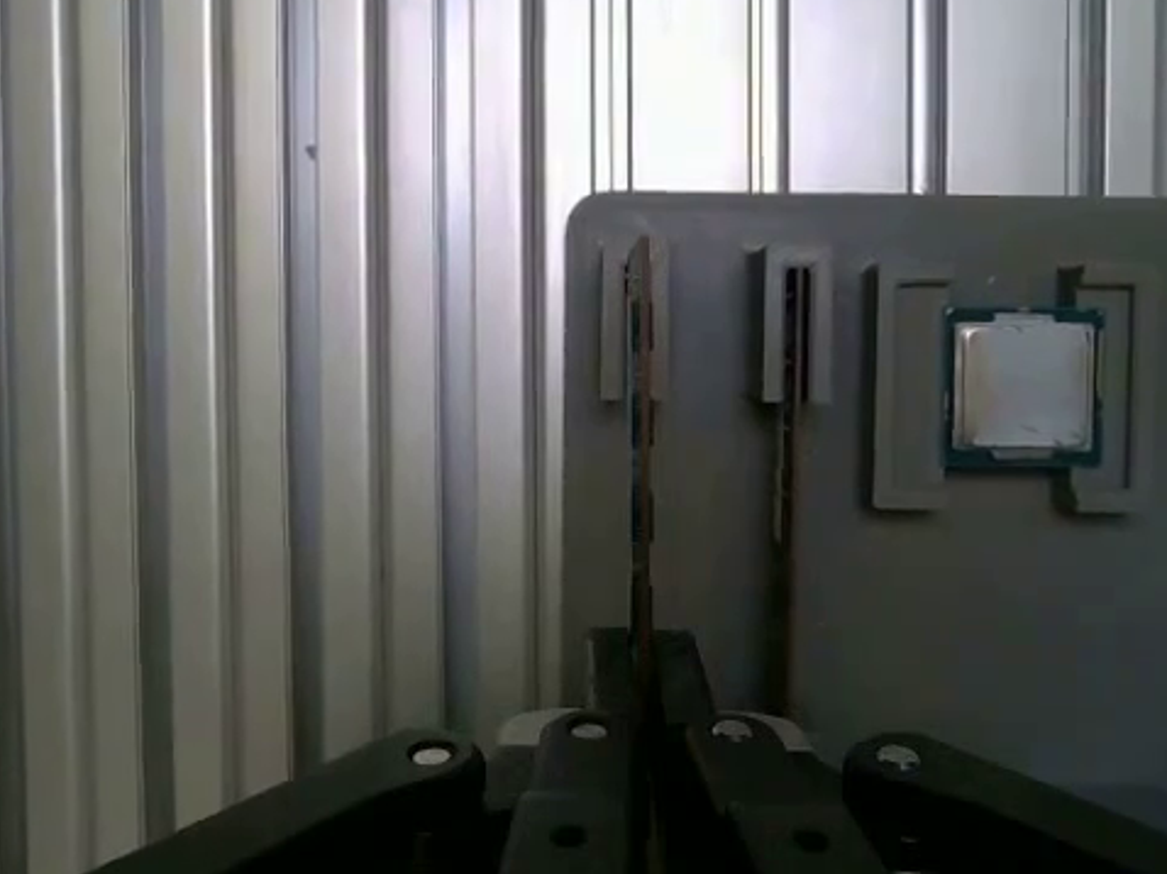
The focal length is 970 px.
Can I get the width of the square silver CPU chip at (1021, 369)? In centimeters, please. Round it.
About 3 cm, judging by the image.
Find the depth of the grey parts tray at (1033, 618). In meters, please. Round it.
I'd estimate 0.23 m.
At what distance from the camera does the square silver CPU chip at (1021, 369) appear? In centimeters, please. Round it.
Depth: 22 cm.
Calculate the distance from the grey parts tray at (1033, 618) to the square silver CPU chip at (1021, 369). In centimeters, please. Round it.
Just about 6 cm.
